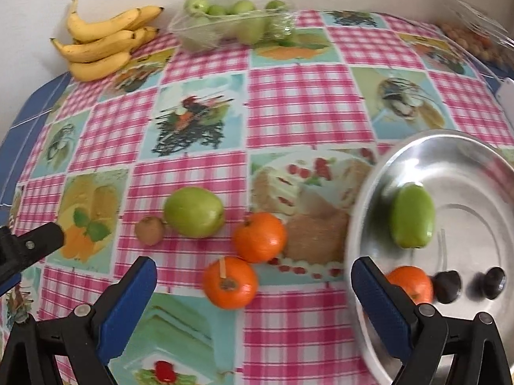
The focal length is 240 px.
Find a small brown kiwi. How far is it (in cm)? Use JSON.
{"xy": [149, 230], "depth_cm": 18.0}
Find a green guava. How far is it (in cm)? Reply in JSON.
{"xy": [194, 212], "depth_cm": 16.8}
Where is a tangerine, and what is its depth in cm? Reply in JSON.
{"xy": [412, 281], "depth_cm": 12.1}
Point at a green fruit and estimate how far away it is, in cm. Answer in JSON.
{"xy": [412, 221], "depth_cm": 14.1}
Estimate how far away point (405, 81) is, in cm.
23.6
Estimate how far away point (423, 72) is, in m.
0.240
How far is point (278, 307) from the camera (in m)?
0.160
